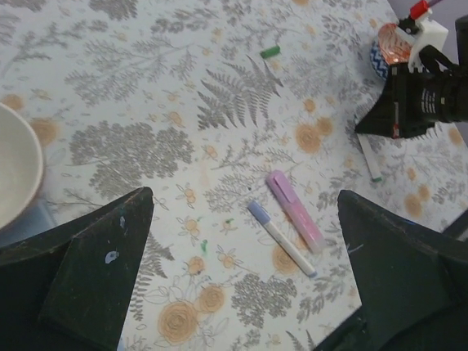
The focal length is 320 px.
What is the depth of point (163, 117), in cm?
38.4
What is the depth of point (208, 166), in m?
0.390
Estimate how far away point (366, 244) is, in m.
0.113
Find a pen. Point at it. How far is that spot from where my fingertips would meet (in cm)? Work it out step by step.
Where the fingertips would meet: at (244, 196), depth: about 14.9 cm
Pen: at (258, 212), depth: about 39.1 cm
Forward = object depth - fingertip depth = 39.1 - 14.9 = 24.2 cm
Right of the fingertips: about 1.5 cm
Down from the fingertips: about 4.9 cm
Distance = sqrt(forward^2 + right^2 + down^2) = sqrt(24.2^2 + 1.5^2 + 4.9^2) = 24.7 cm
